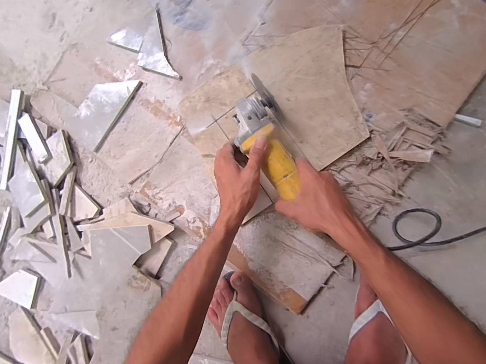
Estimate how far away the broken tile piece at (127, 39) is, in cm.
51.8
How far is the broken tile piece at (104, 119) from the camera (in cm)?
52.5
